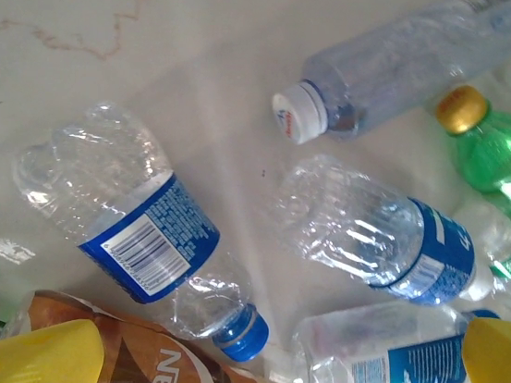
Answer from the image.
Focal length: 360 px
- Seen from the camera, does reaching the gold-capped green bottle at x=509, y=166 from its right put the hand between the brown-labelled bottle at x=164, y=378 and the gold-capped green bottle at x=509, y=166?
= no
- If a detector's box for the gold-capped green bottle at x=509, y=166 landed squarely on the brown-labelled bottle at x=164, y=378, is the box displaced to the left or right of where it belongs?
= left
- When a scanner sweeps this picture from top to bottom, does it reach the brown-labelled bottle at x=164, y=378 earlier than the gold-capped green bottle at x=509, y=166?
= no
